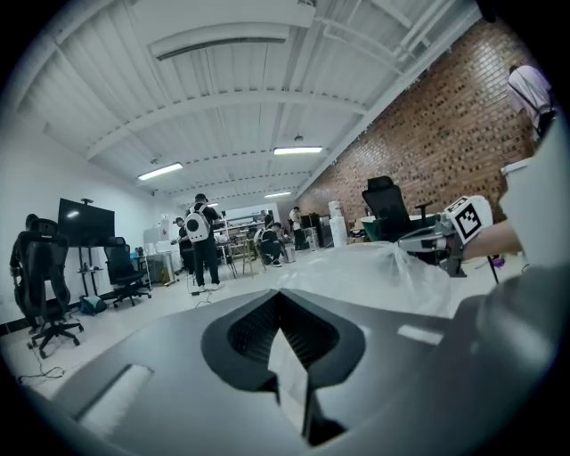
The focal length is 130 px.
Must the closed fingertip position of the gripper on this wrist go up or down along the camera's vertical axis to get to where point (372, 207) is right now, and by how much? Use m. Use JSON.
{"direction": "up", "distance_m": 0.279}

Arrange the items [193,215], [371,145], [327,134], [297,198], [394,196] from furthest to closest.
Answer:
[297,198], [327,134], [371,145], [193,215], [394,196]

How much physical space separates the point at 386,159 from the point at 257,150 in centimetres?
293.5

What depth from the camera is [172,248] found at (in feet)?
8.967

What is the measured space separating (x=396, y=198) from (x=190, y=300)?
2.989 meters

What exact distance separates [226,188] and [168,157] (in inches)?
96.03

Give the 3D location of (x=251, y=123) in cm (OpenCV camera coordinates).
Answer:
(-58.0, -206.5, 227.9)

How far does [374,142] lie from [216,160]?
3.625 metres

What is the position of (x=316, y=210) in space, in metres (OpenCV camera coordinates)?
(1.374, -0.603, 5.031)

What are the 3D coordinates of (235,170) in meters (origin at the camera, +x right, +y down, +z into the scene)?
(-1.420, -1.762, 3.951)

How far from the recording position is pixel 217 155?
118.12 inches

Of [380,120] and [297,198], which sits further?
[297,198]

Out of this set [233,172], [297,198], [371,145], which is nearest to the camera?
[371,145]

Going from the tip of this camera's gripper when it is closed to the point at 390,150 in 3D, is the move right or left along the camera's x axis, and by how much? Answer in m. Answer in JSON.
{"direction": "right", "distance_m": 1.944}

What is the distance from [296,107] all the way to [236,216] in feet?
14.363

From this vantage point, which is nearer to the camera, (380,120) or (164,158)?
(380,120)

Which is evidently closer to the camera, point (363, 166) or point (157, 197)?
point (363, 166)

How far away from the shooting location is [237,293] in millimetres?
1675

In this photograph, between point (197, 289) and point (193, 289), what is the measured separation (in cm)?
7.2

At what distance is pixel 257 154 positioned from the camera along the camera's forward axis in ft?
10.663

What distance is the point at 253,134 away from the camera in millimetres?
2604

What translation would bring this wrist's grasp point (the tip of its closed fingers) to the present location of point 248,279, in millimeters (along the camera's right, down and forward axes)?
(-581, 904, 2196)

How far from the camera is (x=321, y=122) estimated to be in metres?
2.486

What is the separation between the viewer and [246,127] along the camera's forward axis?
2364mm

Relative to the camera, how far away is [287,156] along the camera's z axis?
347.2 centimetres

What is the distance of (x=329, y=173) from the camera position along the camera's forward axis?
381.7 centimetres

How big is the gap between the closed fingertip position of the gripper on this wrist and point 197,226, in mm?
2032
